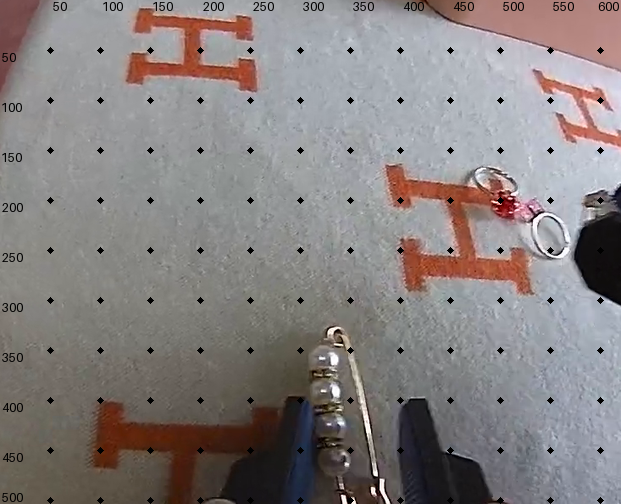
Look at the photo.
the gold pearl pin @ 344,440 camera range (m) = 0.126
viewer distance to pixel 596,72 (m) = 0.234
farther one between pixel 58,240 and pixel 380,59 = pixel 380,59
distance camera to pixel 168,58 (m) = 0.174
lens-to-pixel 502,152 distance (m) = 0.186
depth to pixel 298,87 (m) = 0.179
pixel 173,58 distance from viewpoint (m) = 0.175
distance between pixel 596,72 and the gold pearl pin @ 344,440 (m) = 0.229
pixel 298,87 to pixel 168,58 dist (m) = 0.049
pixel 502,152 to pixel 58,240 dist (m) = 0.156
